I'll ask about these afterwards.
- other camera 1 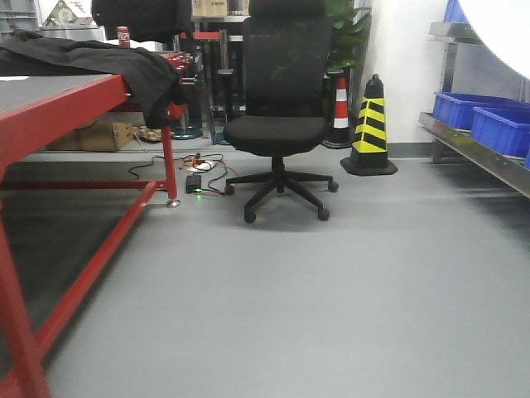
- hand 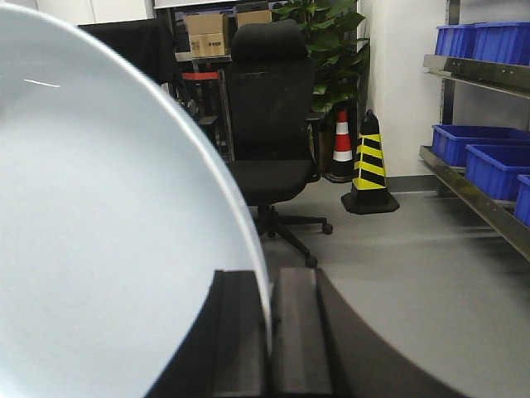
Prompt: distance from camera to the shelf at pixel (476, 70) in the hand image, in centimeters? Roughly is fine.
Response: Maybe 179 cm.

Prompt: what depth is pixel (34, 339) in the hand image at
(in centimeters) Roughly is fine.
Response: It's roughly 17 cm from the lens.

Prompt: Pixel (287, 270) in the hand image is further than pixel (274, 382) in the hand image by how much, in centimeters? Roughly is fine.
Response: About 3 cm.

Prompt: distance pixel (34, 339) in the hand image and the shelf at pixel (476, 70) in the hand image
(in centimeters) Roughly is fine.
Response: Around 198 cm, point to point.

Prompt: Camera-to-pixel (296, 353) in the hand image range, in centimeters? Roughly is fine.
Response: Roughly 8 cm.

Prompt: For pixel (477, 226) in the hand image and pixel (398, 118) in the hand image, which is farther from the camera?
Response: Looks like pixel (398, 118) in the hand image.

